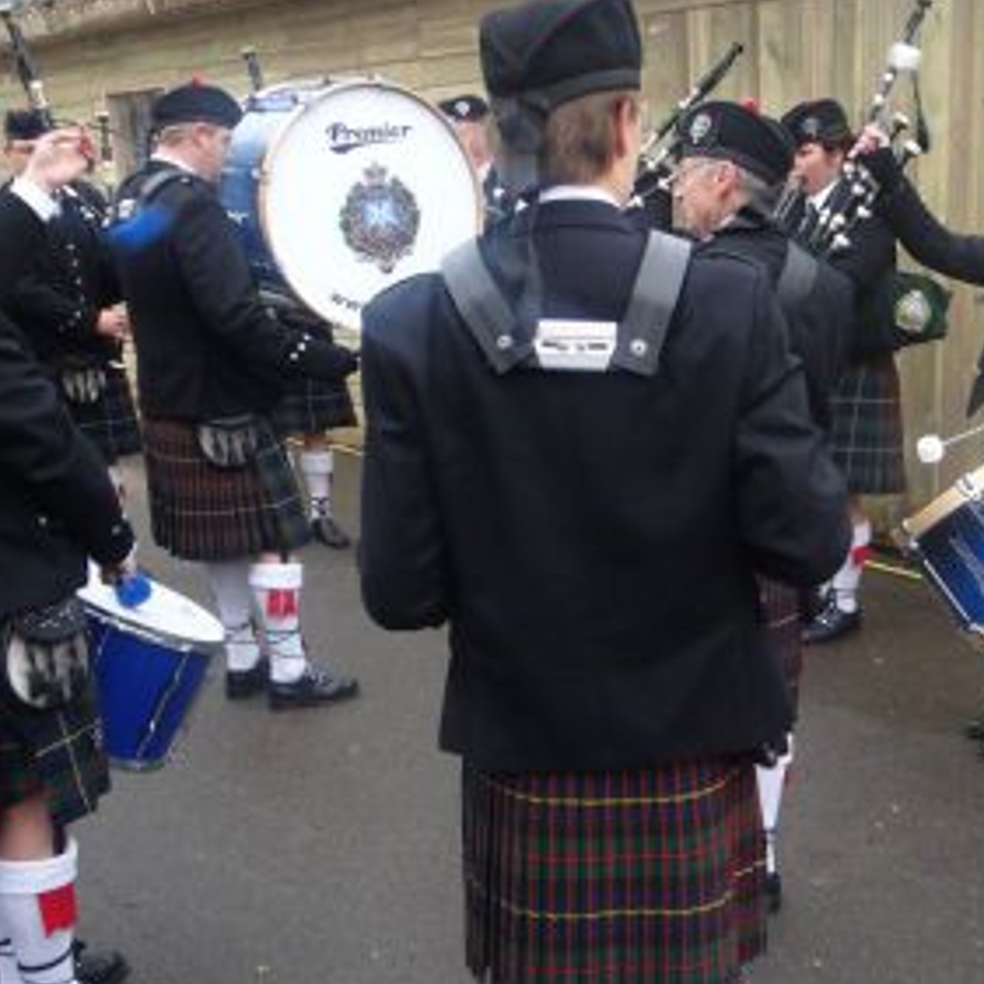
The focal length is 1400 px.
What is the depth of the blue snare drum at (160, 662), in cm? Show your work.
Endpoints: (146, 576), (146, 770)
Actual size ~ 38.1 cm
Size in the image = 770 - 576 = 194 px
Depth = focal length * actual size / size in the image = 1400 * 38.1 / 194 = 274.9 cm
